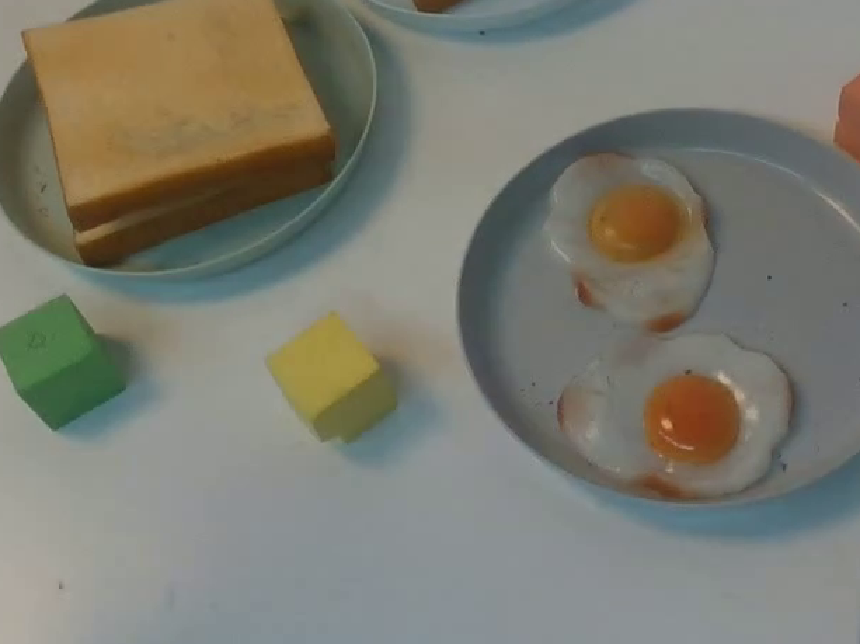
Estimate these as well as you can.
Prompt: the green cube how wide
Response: about 0.038 m

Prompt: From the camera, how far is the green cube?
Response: about 0.519 m

